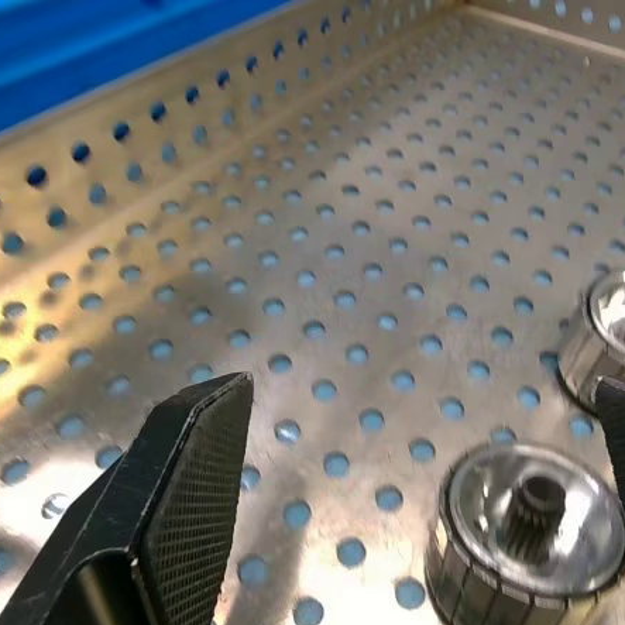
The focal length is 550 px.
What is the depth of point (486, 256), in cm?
19.0
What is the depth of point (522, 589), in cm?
9.7
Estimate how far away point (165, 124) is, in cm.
19.4
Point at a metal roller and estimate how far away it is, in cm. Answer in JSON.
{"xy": [529, 542], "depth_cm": 10.2}
